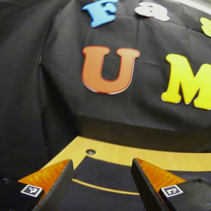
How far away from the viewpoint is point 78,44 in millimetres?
647

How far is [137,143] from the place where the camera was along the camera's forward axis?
66.3cm

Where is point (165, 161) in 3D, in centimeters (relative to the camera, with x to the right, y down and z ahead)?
(30.2, 31.7, 49.1)

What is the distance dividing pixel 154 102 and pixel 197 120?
0.305m

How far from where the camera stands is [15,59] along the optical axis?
484mm

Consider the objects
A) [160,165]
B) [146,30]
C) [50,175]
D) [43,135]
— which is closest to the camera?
[50,175]

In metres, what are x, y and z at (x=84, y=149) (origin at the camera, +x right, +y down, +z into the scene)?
(-0.100, 0.242, 0.542)

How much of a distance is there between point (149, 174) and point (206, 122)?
736 mm

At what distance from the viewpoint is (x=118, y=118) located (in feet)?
2.105

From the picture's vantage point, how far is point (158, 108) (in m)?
0.597

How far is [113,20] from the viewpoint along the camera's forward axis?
1.953 ft

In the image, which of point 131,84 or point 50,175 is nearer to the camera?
point 50,175

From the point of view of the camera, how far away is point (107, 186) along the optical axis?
30.9 centimetres

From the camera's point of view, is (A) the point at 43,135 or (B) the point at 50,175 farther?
(A) the point at 43,135

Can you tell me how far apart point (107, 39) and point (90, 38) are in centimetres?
10.7

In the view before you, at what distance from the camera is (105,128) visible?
0.675m

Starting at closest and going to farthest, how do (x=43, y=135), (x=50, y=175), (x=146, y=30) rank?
(x=50, y=175) < (x=146, y=30) < (x=43, y=135)

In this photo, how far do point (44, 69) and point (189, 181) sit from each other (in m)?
0.792

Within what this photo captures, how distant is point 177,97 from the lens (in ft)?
1.874

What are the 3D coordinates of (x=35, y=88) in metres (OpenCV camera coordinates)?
(-0.410, -0.118, 0.624)

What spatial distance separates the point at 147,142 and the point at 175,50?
62.9 centimetres

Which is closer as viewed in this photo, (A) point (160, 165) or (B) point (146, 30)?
(A) point (160, 165)

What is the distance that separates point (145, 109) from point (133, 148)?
0.249 m
